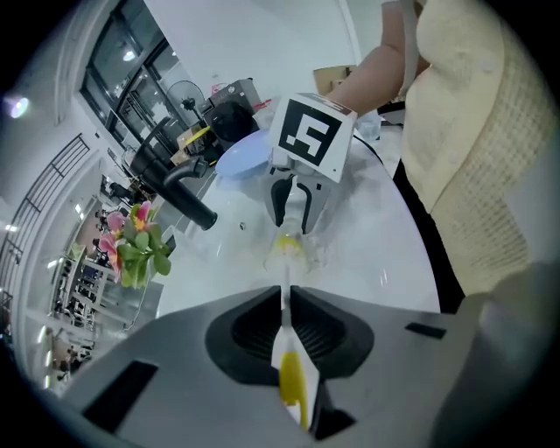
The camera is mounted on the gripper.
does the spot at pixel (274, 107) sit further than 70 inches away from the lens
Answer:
no
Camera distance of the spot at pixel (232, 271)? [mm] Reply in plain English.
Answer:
The spot at pixel (232, 271) is at a depth of 216 millimetres.
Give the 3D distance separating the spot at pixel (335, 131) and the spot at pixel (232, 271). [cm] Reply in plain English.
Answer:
The distance from the spot at pixel (335, 131) to the spot at pixel (232, 271) is 24.4 centimetres.
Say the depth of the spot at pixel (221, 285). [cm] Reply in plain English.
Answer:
Looking through the camera, the spot at pixel (221, 285) is about 19.4 centimetres away.
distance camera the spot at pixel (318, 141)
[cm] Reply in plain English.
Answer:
The spot at pixel (318, 141) has a depth from the camera of 10.7 centimetres.
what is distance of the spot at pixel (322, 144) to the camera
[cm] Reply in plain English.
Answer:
The z-distance from the camera to the spot at pixel (322, 144) is 10.8 centimetres.
